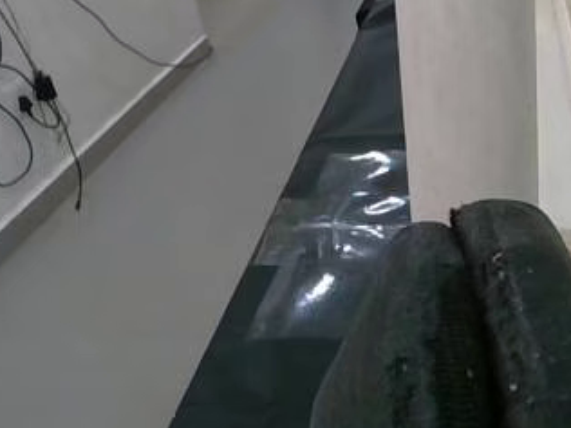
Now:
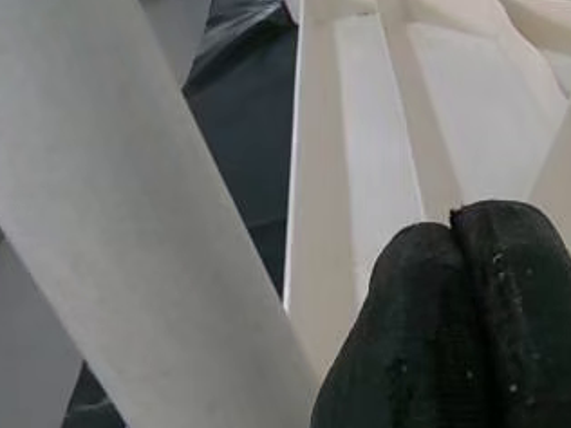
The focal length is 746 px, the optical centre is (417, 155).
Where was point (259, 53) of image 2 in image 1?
hidden
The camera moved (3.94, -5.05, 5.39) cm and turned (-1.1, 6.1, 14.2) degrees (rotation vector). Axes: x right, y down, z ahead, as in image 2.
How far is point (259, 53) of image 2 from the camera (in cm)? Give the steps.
In image 1: hidden, so can't triangulate
Depth ≈ 56.5 cm
